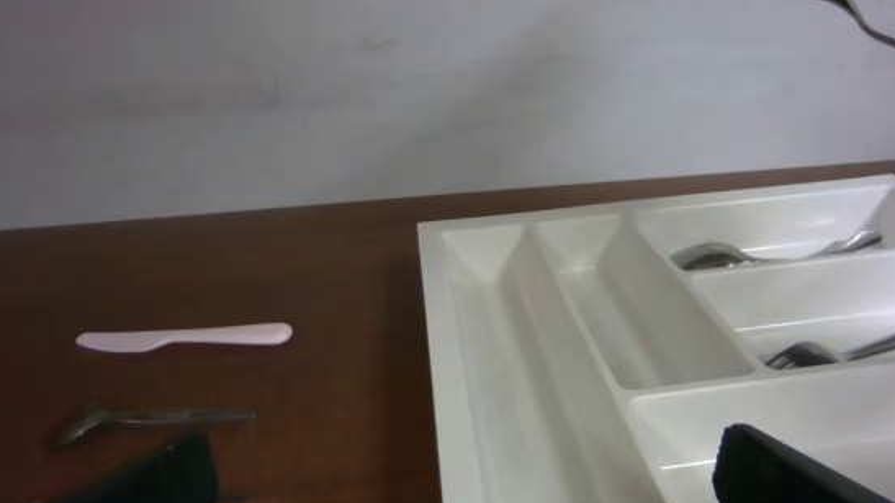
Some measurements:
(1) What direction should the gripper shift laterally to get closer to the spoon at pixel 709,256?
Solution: right
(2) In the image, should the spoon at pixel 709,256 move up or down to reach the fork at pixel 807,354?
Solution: down
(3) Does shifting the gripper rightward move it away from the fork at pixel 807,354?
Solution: no
